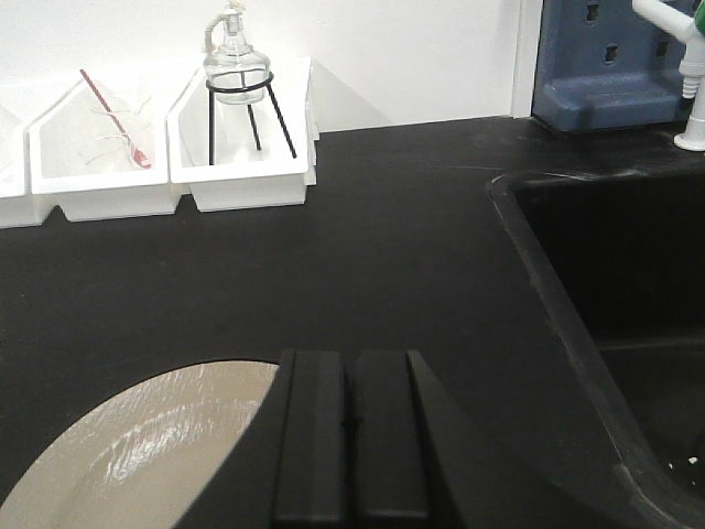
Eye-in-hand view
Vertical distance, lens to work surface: 330 millimetres
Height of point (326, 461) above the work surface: 256 millimetres
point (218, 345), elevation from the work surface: 0 millimetres
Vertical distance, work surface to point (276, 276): 0 millimetres
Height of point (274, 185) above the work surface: 30 millimetres
